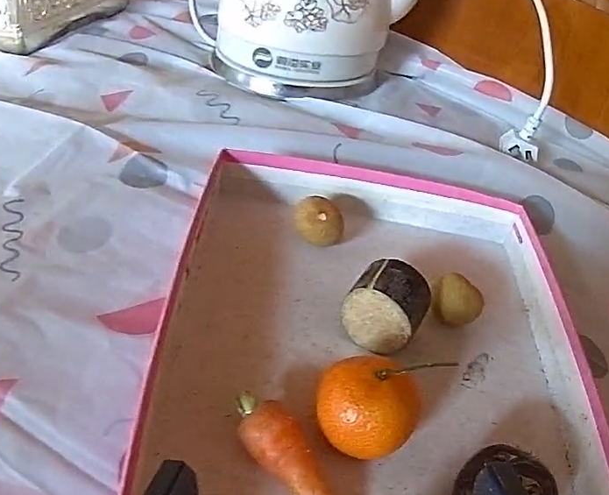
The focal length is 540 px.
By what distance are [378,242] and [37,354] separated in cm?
19.2

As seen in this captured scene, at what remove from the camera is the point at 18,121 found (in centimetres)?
35.7

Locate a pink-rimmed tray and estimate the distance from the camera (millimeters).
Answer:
[171, 325], 214 millimeters

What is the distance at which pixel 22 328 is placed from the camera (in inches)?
8.78

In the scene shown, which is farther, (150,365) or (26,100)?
(26,100)

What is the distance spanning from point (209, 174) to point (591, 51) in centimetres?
39.3

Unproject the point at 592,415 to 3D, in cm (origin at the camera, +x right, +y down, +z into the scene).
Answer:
(12.8, 7.2, 20.6)

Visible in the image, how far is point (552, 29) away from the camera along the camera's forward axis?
452 mm

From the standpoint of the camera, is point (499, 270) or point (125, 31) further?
point (125, 31)

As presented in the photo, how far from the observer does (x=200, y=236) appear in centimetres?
26.4

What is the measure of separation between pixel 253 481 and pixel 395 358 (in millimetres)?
91

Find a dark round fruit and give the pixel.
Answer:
(541, 486)

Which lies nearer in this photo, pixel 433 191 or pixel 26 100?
pixel 433 191

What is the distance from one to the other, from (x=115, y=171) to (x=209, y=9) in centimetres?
25.9

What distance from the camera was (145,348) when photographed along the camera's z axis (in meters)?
0.228

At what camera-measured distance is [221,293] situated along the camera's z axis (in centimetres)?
25.6

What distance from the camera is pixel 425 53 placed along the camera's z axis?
20.14 inches

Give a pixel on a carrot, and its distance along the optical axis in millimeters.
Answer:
(290, 468), 179 millimeters

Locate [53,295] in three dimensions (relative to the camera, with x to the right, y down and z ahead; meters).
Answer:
(-0.122, 0.020, 0.242)

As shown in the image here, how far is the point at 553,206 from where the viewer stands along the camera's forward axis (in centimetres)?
35.6
